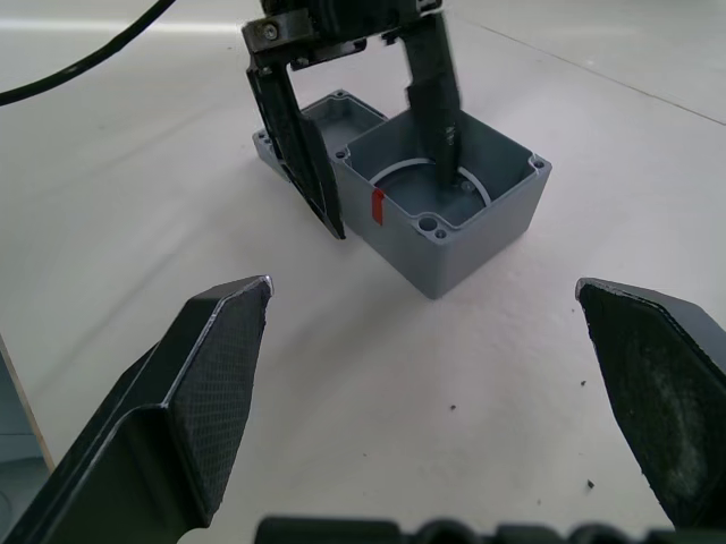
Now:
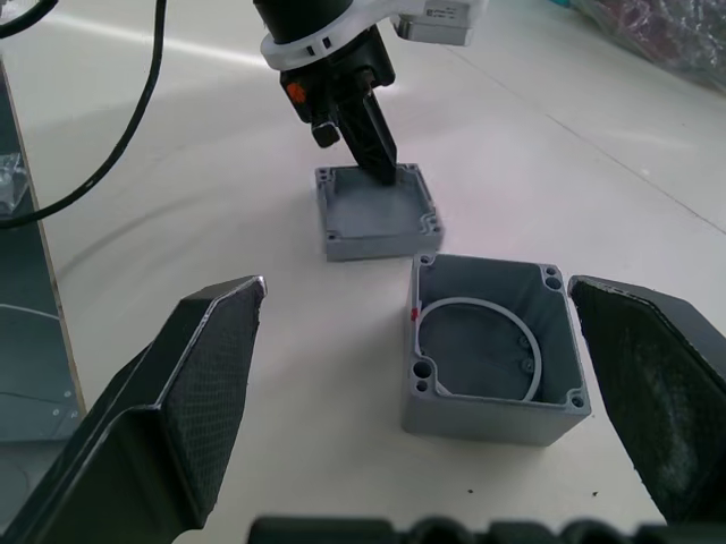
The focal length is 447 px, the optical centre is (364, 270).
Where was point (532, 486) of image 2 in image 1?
[515, 383]
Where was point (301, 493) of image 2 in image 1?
[274, 438]
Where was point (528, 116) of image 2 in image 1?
[460, 26]
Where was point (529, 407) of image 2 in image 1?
moved
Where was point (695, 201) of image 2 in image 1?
[643, 77]
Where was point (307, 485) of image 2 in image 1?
[280, 428]
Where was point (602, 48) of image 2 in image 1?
out of view
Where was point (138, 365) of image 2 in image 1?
on the gripper
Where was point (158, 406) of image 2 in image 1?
on the gripper
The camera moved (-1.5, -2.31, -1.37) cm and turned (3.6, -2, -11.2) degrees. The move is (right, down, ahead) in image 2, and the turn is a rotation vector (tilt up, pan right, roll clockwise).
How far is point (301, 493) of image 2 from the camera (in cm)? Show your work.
In image 1: (274, 438)
Lens distortion: small
Corrected for the turn = (274, 438) rotated by (-3.6, 2, 11.2) degrees = (254, 449)
Disparity in x = 254 − 301 = -47 px
Pixels from centre = 254 − 364 = -110 px
Depth = (focal length × move right − pixels from centre × move ahead) ÷ disparity = (447 × (-1.5) − (-110) × (-1.37)) ÷ (-47) = (-670.5 − 150.7) ÷ (-47) = -821.2 ÷ (-47) = 17.5 cm
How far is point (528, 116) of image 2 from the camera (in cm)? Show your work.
In image 1: (460, 26)
Lens distortion: small
Corrected for the turn = (460, 26) rotated by (-3.6, 2, 11.2) degrees = (515, 83)
Disparity in y = 83 − 116 = -33 px
Pixels from centre = 83 − 270 = -187 px
Depth = (focal length × move down − pixels from centre × move ahead) ÷ disparity = (447 × (-2.31) − (-187) × (-1.37)) ÷ (-33) = (-1032.57 − 256.19) ÷ (-33) = -1288.76 ÷ (-33) = 39.1 cm
